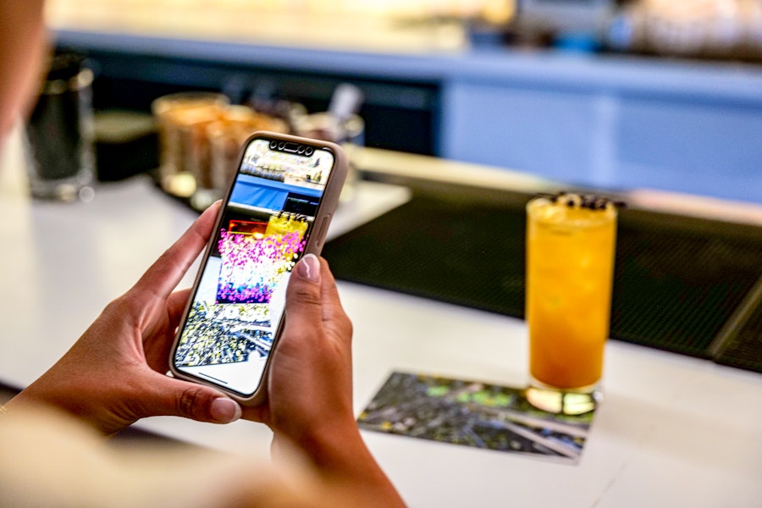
From end to end, how long is the tall drinking glass located at (568,299)? Use a full sentence.

The object referred to as the tall drinking glass located at (568,299) is roughly 14.0cm long.

Please estimate the real-world length of the smartphone located at (256,262), taking its longest visible dimension. Use a full sentence.

A ruler laid along the smartphone located at (256,262) would read about 14.9cm.

Any idea how far the smartphone located at (256,262) is from the tall drinking glass located at (568,299)? Use a full sentence.

The actual distance between the smartphone located at (256,262) and the tall drinking glass located at (568,299) is close to 21.4cm.

